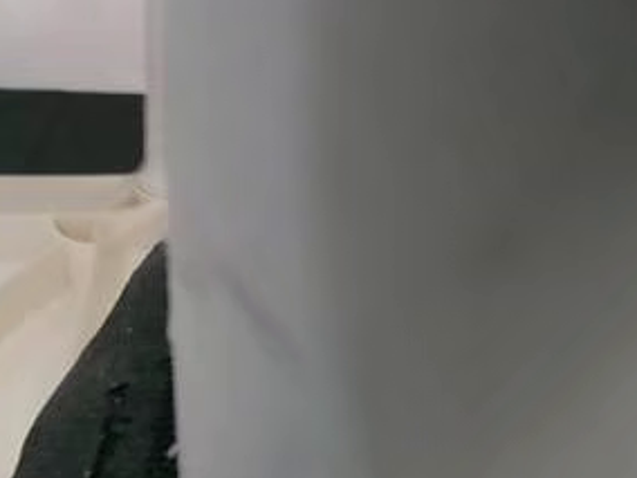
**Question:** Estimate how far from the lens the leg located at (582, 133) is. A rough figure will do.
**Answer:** Approximately 10 cm.

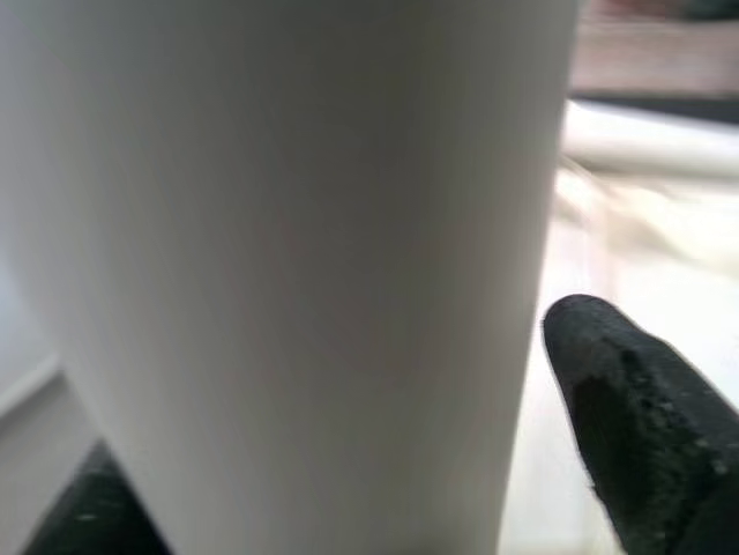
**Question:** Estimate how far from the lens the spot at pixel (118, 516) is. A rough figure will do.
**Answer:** Approximately 6 cm.

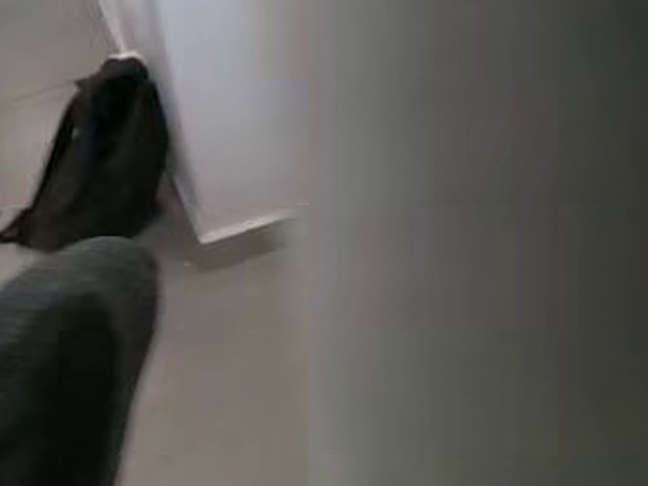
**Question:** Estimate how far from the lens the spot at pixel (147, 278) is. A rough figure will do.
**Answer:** Approximately 9 cm.

